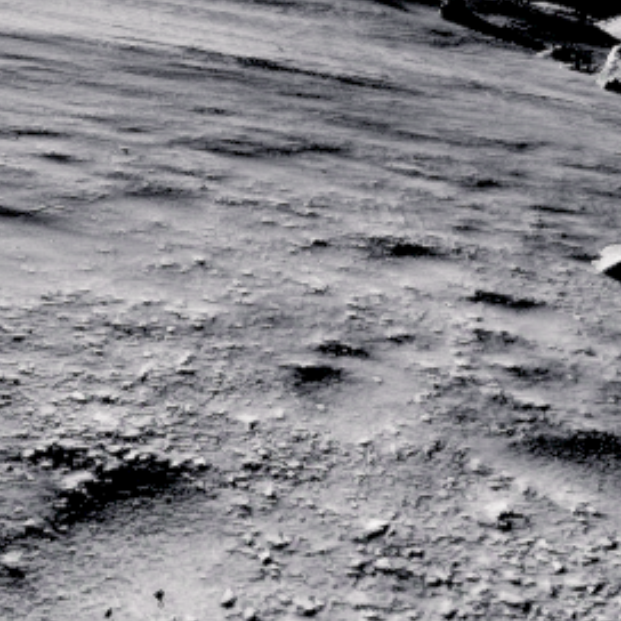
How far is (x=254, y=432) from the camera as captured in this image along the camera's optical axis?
314 centimetres

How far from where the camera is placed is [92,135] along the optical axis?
25.5 ft

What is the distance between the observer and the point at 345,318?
453 centimetres

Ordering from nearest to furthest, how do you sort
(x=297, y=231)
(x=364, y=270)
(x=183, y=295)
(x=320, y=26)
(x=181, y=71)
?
(x=183, y=295) → (x=364, y=270) → (x=297, y=231) → (x=181, y=71) → (x=320, y=26)

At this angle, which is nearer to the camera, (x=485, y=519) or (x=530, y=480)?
(x=485, y=519)

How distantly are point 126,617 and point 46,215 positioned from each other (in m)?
3.57

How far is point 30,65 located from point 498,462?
36.0 ft

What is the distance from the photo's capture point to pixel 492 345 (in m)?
4.66

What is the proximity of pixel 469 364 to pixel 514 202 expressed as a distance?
535 cm

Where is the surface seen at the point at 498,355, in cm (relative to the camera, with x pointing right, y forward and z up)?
(110, 455, -23)

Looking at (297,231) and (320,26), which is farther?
(320,26)

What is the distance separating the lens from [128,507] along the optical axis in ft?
8.32

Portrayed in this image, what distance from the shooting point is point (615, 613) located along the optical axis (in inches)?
106

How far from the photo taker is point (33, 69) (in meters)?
11.2

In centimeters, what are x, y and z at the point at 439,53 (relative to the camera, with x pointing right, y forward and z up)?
(711, 3987, 1445)

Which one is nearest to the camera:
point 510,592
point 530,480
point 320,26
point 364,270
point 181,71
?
point 510,592

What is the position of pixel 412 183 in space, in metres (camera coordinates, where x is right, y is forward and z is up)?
(1.22, 8.92, 1.59)

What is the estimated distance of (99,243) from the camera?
15.7ft

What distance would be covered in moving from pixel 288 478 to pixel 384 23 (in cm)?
5798

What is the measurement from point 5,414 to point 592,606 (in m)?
2.20

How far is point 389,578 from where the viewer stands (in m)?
2.56

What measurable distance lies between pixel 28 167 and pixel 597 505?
16.5 ft

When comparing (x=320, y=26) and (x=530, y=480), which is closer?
(x=530, y=480)
